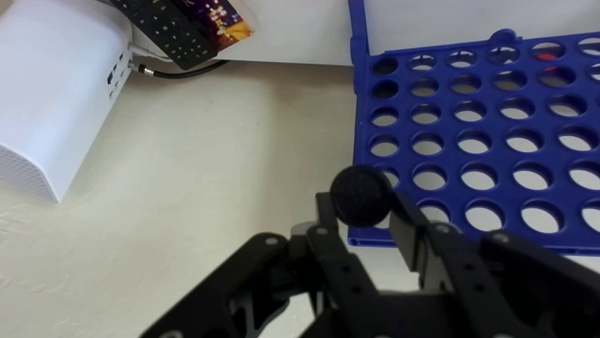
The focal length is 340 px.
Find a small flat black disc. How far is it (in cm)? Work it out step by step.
Position in the image: (360, 195)
Endpoints: (352, 166), (372, 226)
Size in the image = √((372 - 352)² + (226 - 166)²) = 63 px
Physical size ≈ 3.1 cm
Depth = focal length × physical size / size in the image = 340 × 3.1 / 63 = 16.7 cm
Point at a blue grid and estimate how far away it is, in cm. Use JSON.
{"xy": [448, 112], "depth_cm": 28.5}
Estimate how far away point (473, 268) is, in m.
0.097
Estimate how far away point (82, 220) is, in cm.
37.6
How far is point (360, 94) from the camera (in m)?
0.321
